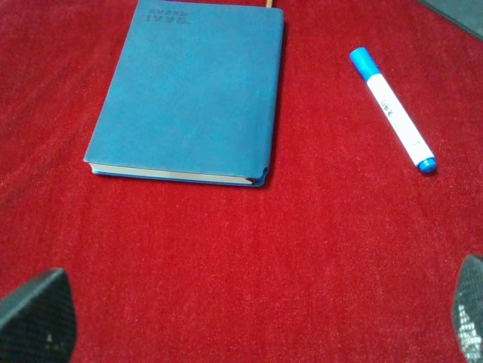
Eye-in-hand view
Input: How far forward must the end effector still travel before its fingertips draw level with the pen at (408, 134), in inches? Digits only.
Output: 10.6
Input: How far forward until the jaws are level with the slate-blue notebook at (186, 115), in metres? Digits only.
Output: 0.291
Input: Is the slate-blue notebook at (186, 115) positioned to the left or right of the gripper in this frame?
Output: left
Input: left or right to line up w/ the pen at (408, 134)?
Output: right
